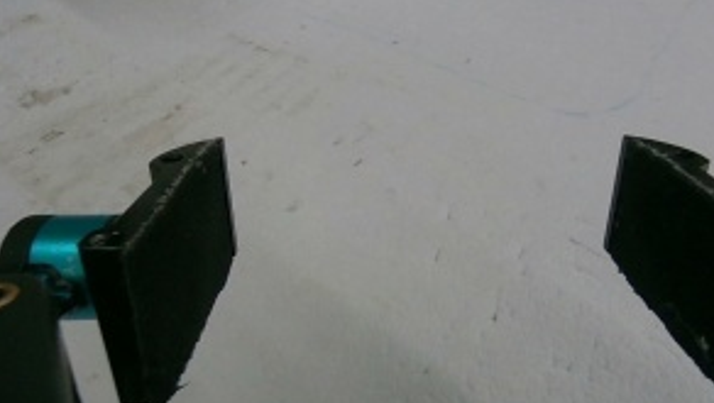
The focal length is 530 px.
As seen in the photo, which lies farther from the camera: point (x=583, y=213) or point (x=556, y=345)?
point (x=583, y=213)
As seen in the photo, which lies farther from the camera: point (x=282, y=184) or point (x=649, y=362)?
point (x=282, y=184)
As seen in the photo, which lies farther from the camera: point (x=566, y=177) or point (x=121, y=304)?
point (x=566, y=177)
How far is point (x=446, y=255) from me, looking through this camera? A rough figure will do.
178 millimetres
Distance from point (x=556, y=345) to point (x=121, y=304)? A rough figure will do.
126 millimetres
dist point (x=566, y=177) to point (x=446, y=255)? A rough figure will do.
62 millimetres
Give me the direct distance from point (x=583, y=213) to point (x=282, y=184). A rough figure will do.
111 millimetres
